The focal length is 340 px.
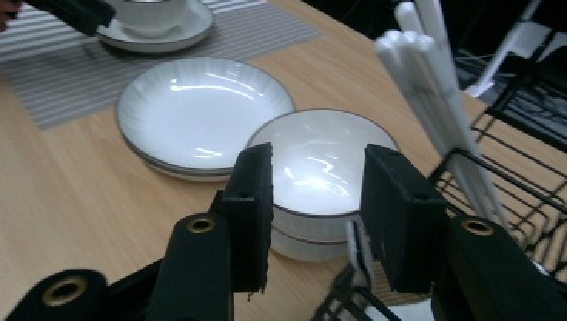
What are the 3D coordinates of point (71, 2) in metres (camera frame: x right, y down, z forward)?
(-0.204, -0.152, 0.318)

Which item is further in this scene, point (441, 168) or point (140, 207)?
point (140, 207)

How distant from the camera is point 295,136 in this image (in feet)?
0.925

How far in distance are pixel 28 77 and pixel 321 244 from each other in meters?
0.402

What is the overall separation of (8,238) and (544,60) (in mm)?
1461

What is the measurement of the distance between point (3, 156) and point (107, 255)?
0.157m

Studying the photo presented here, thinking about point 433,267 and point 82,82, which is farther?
point 82,82

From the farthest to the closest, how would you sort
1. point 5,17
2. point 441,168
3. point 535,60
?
point 535,60 → point 5,17 → point 441,168

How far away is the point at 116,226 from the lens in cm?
28.2

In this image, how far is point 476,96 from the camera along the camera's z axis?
1736 millimetres

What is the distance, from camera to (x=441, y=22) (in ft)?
0.461

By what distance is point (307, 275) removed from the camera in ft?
0.904

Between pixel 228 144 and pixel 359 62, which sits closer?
pixel 228 144

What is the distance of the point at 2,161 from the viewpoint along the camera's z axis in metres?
0.312

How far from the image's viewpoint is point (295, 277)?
27.4 cm

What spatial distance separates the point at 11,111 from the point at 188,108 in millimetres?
186

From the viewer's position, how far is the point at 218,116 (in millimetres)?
376

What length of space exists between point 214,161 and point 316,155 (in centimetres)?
10.9

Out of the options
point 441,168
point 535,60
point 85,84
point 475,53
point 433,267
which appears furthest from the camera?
point 475,53

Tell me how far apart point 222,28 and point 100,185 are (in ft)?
1.150

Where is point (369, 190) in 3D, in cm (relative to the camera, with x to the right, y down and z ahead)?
(2.5, 0.9, 9.8)

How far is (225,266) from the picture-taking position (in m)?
0.057

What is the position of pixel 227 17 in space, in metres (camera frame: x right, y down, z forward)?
(-0.099, -0.249, 0.582)
